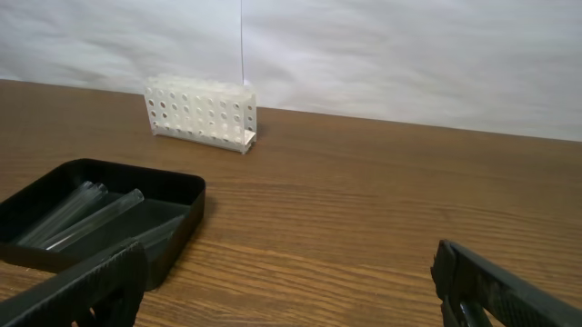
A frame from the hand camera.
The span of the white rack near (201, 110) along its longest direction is 18 cm.
